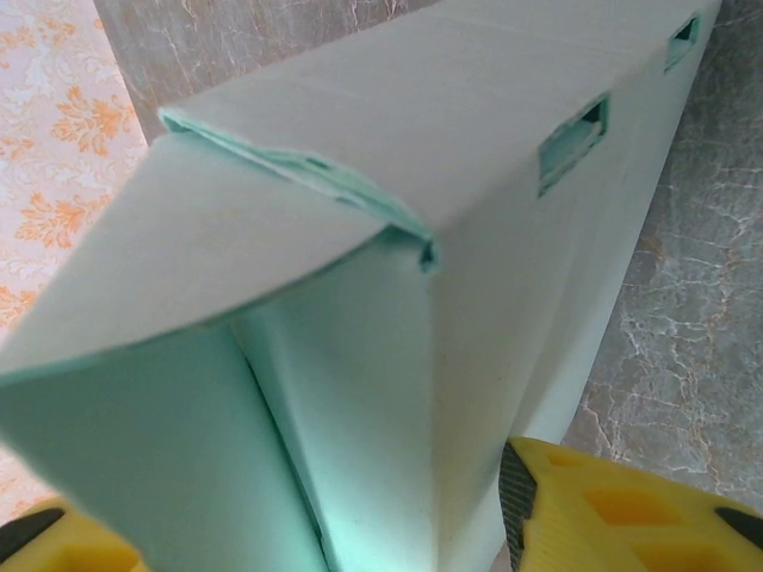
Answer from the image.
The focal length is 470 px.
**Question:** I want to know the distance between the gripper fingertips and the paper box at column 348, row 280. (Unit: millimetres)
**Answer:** About 61mm from the paper box at column 348, row 280.

